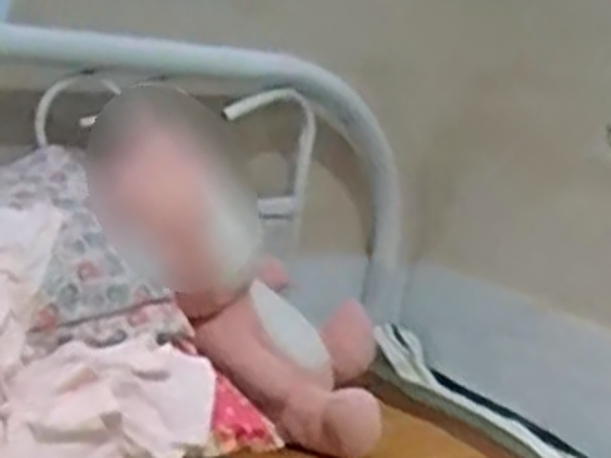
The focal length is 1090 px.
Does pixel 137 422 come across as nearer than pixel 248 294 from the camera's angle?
Yes

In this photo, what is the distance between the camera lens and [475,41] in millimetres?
1854

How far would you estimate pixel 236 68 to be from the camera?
166.3 centimetres

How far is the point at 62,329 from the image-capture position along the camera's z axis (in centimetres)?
124.9

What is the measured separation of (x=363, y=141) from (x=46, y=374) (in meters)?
0.859

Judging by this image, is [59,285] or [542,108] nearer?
[59,285]

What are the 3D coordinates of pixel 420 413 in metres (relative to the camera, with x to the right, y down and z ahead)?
(0.197, 0.317, 1.884)

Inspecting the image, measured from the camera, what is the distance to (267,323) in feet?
5.140

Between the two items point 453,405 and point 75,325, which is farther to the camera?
point 453,405

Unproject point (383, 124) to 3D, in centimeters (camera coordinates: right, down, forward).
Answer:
(13.4, -17.9, 191.2)

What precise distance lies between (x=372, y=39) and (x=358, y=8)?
65 mm

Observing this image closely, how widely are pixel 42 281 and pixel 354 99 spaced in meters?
0.773

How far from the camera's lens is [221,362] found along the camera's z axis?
154.2cm

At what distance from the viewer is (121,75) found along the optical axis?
157.1cm

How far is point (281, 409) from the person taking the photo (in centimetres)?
155.5

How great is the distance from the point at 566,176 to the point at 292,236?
0.452m

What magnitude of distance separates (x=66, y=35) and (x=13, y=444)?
0.645m

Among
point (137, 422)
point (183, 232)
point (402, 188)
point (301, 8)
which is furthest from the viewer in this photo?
point (402, 188)

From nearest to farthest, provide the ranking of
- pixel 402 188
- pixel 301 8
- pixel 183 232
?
pixel 183 232 < pixel 301 8 < pixel 402 188

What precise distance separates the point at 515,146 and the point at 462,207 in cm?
15.0

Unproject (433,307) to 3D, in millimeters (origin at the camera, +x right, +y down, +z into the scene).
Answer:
(232, 144, 2016)

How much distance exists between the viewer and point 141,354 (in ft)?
4.234

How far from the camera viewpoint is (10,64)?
1.453 metres
